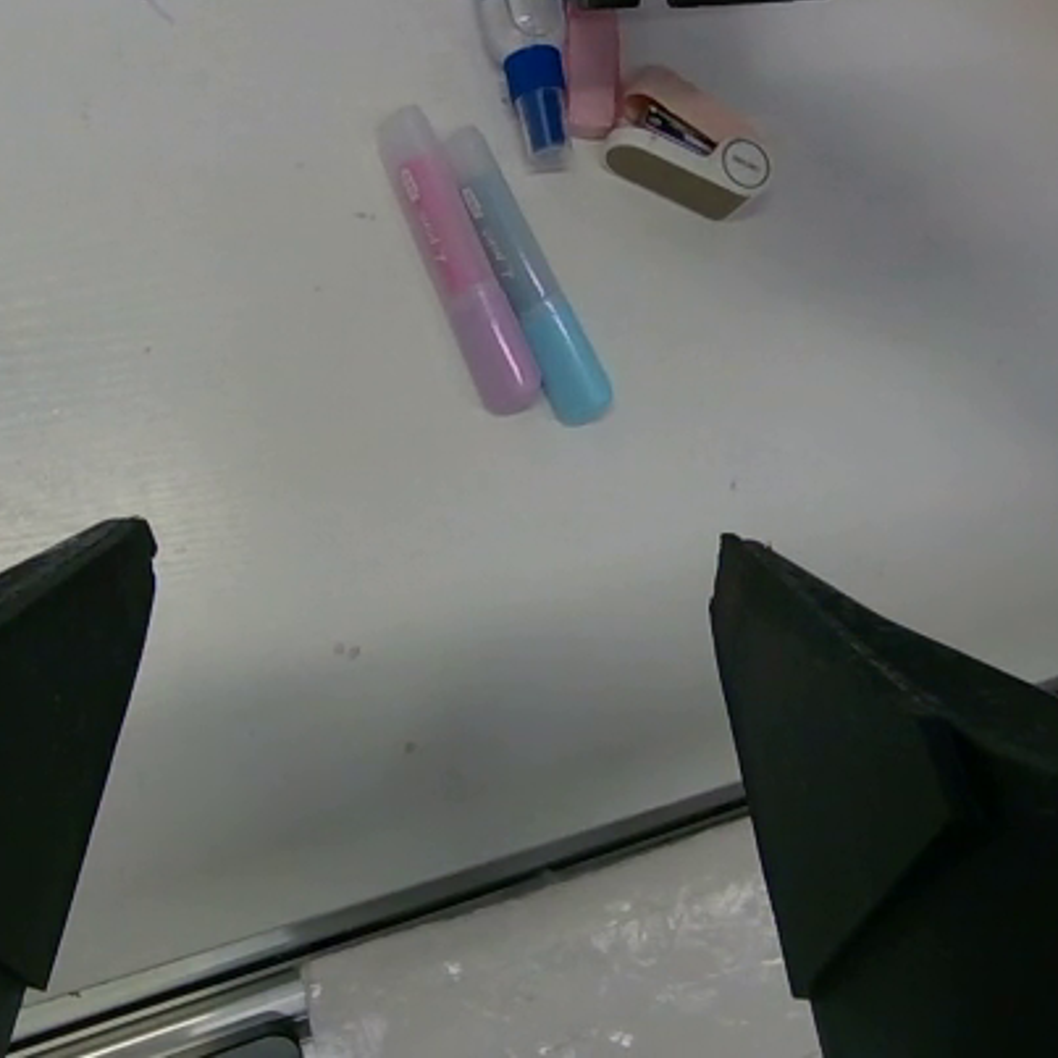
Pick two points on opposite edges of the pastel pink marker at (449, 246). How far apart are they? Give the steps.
True size ≈ 12.0 cm
Edge pixels: (392, 113), (520, 409)
Size in pixels = √((520 − 392)² + (409 − 113)²) = 322 px
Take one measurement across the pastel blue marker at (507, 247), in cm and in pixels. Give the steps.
True size ≈ 12.0 cm
Edge pixels: (451, 135), (595, 422)
Size in pixels = √((595 − 451)² + (422 − 135)²) = 321 px
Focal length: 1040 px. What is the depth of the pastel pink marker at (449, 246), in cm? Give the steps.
Distance from the camera = focal length × true size / size in pixels = 1040 × 12.0 / 322 = 38.8 cm
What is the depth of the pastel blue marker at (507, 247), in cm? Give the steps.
Distance from the camera = focal length × true size / size in pixels = 1040 × 12.0 / 321 = 38.9 cm
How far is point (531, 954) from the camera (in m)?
0.352
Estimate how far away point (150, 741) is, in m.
0.338
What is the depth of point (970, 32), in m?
0.476
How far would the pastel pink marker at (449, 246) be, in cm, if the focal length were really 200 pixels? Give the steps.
Distance from the camera = focal length × true size / size in pixels = 200 × 12.0 / 322 = 7.5 cm
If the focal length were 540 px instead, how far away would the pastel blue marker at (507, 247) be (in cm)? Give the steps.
Distance from the camera = focal length × true size / size in pixels = 540 × 12.0 / 321 = 20.2 cm
